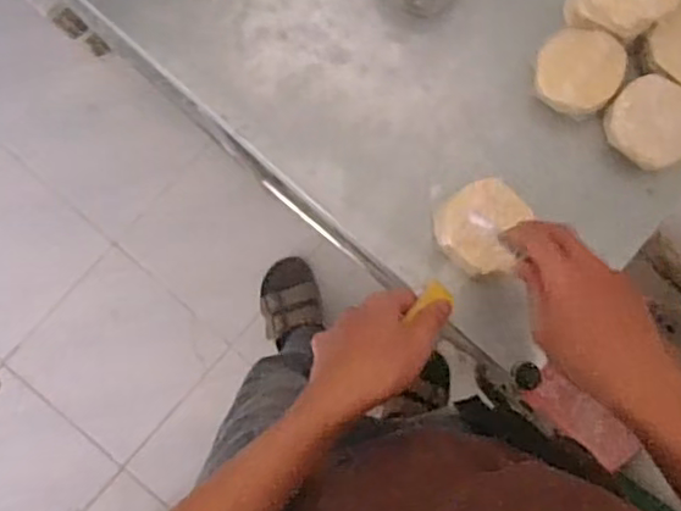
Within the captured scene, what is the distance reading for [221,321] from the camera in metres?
1.411

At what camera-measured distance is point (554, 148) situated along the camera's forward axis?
0.679 m

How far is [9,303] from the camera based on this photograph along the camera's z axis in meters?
1.436

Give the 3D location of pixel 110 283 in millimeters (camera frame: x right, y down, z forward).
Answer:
(-433, 49, 1439)

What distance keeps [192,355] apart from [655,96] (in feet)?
3.374

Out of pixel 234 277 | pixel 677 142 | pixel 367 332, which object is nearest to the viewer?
pixel 367 332

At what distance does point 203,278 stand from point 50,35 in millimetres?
578

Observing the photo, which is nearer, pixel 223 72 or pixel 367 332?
pixel 367 332

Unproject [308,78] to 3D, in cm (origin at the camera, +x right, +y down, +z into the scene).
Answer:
(-2.9, -16.9, 68.1)

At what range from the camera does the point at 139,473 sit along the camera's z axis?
1417mm

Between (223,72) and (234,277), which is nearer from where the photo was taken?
(223,72)

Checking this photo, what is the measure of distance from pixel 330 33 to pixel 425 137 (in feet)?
0.439

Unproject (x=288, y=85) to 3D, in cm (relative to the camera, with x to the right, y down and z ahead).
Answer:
(-4.7, -16.1, 68.0)

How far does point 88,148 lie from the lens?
144.5 centimetres

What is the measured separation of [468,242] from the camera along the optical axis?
62.5cm

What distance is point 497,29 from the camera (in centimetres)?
68.4

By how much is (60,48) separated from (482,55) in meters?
1.069

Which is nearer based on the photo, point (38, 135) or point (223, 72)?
point (223, 72)

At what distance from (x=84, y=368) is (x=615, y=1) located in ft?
3.885

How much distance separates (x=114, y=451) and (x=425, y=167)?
1011mm

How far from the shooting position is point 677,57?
0.634 meters

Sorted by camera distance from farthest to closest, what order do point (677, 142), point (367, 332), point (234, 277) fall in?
point (234, 277)
point (677, 142)
point (367, 332)

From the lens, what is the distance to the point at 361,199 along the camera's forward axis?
0.674 meters
